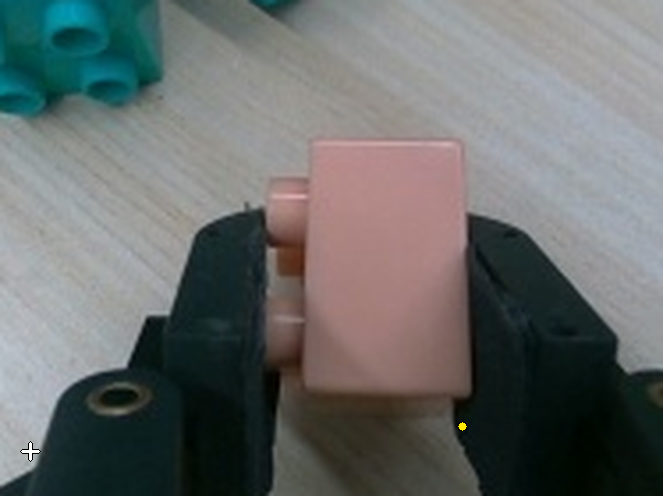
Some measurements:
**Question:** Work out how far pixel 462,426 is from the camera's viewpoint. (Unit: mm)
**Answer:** 91

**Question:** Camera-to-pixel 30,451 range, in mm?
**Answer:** 120

